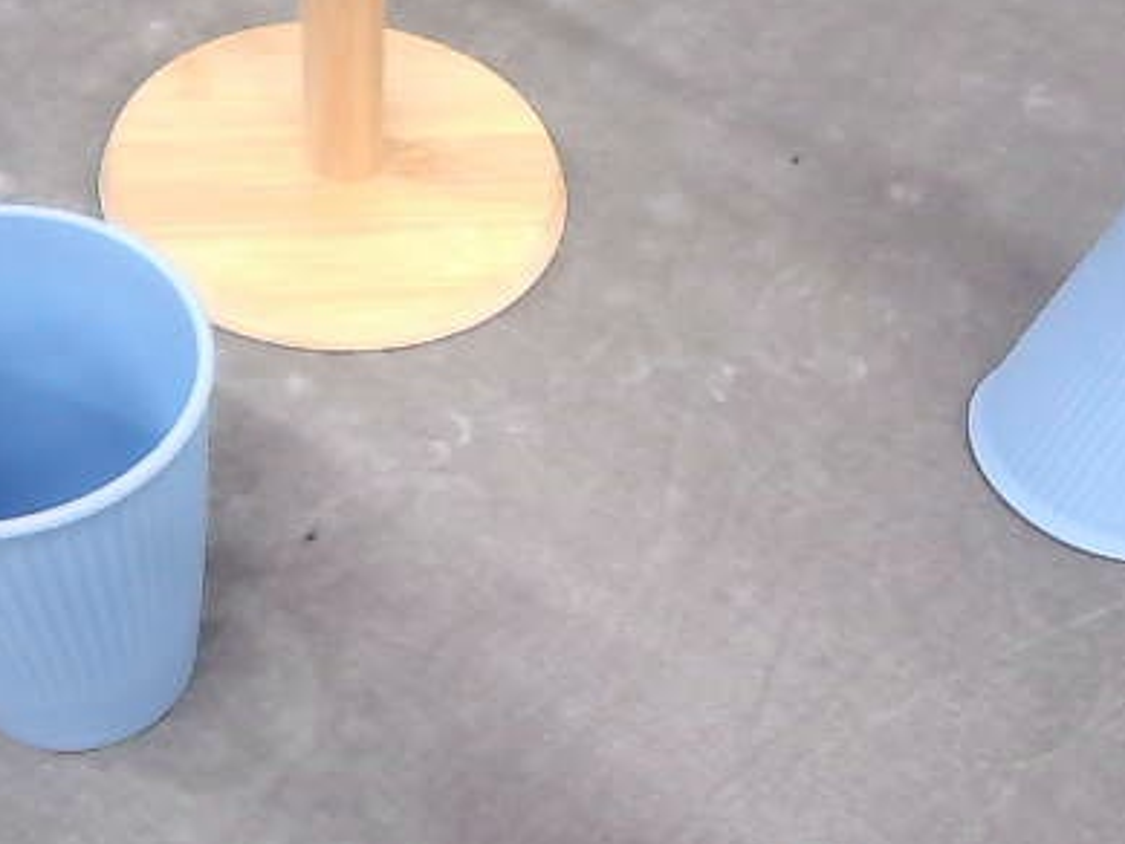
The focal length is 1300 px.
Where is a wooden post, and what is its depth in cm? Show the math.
Location: (354, 111)
Edges: (305, 47), (383, 47)
Apparent size = 383 − 305 = 78 px
Actual size ≈ 2.3 cm
Distance = focal length × actual size ÷ apparent size = 1300 × 2.3 ÷ 78 = 38.3 cm
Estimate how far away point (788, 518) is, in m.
0.380
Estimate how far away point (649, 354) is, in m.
0.411
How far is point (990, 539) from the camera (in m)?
0.385
